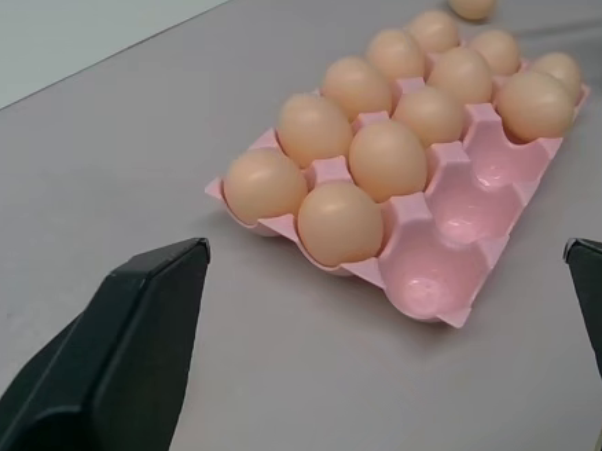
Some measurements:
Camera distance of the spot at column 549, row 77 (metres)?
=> Approx. 0.291 m.
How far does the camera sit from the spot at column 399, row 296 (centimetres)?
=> Approx. 23.7 cm.
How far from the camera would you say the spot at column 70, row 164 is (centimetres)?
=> Approx. 30.1 cm.
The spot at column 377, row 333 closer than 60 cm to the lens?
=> Yes.
